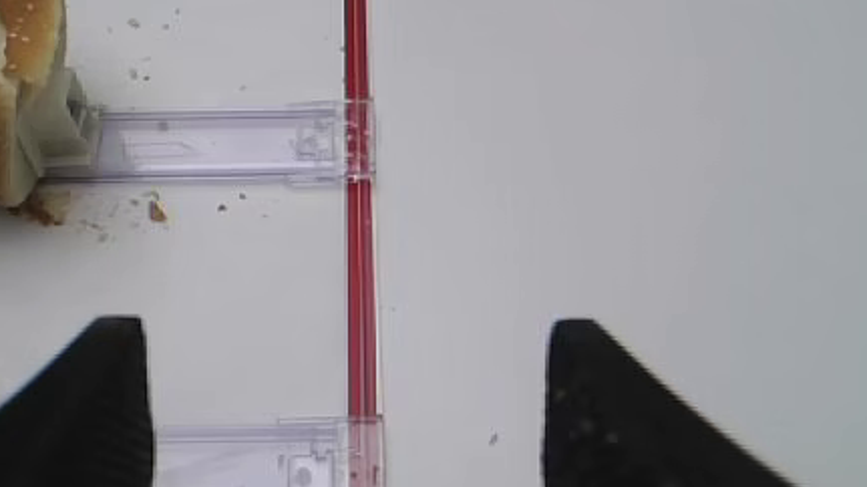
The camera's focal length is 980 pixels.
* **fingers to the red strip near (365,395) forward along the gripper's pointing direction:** 18.5 centimetres
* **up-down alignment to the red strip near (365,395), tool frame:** down: 14.1 centimetres
